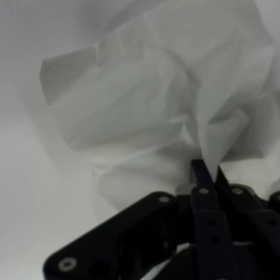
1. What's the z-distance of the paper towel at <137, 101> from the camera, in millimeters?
153 mm.
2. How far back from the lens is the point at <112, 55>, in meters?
0.151 m.
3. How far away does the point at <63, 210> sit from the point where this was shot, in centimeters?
18.9 cm.
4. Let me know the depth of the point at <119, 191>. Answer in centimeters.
17.1 cm.
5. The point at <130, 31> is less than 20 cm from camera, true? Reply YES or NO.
YES.
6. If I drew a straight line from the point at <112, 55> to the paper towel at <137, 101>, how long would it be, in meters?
0.027 m.
